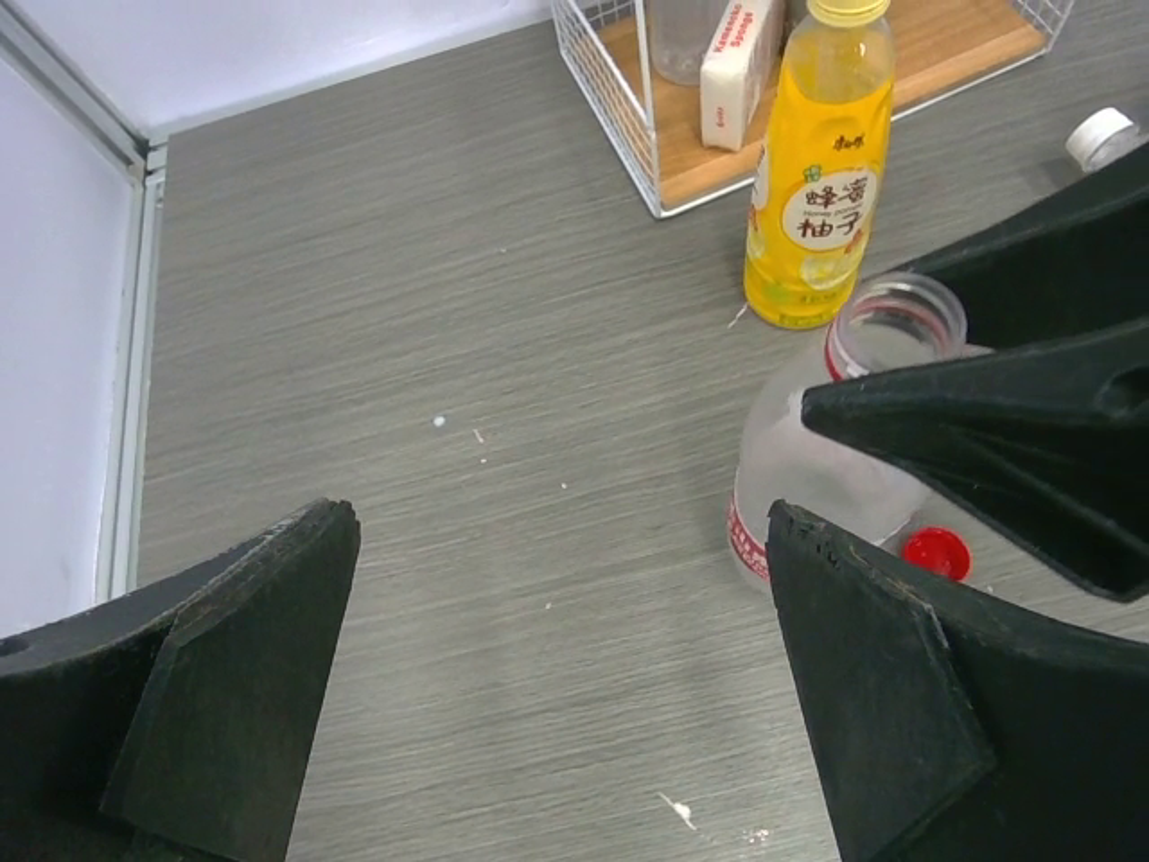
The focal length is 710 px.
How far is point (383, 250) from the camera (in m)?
0.53
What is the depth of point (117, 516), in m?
0.50
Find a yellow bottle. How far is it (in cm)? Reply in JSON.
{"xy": [828, 133], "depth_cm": 30.5}
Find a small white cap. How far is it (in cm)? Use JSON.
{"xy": [1087, 139], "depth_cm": 41.3}
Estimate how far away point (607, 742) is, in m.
0.37
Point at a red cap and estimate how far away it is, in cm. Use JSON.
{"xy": [936, 548], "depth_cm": 37.3}
